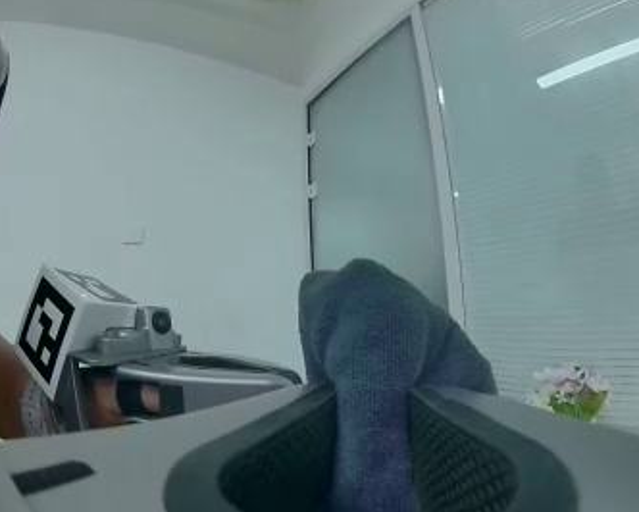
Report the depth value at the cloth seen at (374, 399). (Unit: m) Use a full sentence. The cloth seen at (374, 399) appears at a camera distance of 0.097 meters.
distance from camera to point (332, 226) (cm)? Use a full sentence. The estimated depth of point (332, 226) from the camera is 151.8 centimeters.
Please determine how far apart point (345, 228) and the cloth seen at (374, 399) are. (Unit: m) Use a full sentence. A string stretched from point (345, 228) to the cloth seen at (374, 399) would measure 1.337 meters.
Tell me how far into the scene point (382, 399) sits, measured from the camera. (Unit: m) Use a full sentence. The camera sees point (382, 399) at a depth of 0.097 meters.
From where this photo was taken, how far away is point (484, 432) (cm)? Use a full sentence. The distance between the lens and point (484, 432) is 5.9 centimeters.
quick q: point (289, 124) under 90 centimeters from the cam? no
